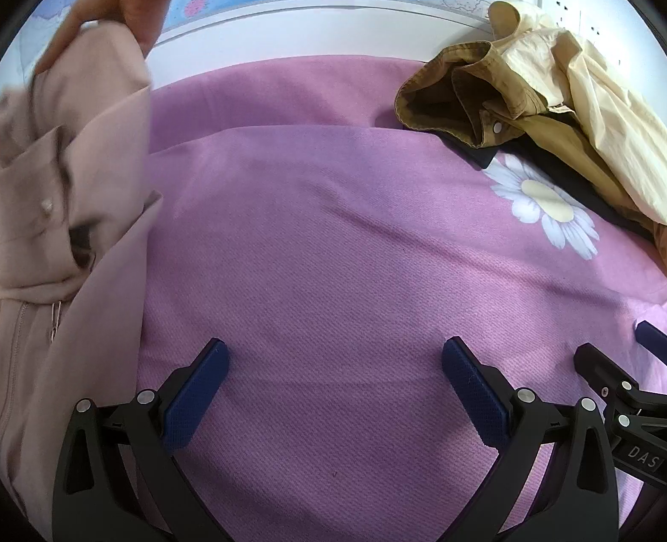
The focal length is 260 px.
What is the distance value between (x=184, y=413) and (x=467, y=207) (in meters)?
0.201

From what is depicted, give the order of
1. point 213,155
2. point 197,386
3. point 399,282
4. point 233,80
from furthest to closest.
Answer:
point 233,80 → point 213,155 → point 399,282 → point 197,386

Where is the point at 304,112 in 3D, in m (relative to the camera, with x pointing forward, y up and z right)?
(0.288, 0.200, -0.037)

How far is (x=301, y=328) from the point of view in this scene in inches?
4.79

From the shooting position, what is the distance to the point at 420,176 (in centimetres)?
19.1

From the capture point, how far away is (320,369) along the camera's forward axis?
11.0 cm

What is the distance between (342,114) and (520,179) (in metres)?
0.223

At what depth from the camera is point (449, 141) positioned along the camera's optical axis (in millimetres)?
217

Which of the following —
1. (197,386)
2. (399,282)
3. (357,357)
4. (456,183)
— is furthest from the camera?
(456,183)

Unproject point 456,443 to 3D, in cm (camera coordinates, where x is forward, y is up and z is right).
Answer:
(8.7, -7.5, 5.4)

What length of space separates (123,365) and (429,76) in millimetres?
314

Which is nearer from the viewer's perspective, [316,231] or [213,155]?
[316,231]

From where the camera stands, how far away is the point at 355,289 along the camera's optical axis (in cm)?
13.4

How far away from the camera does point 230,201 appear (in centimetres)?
17.6

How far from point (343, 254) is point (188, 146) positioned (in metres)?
0.225

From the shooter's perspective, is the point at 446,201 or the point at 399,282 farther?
the point at 446,201

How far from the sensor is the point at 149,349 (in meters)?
0.110

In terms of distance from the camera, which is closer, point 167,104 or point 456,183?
point 456,183

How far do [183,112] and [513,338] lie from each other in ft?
1.445

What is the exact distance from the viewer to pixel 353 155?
20.6cm

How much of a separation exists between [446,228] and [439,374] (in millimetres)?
93

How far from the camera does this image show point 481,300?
0.127 metres

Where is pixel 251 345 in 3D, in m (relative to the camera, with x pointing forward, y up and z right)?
(0.116, -0.035, -0.038)
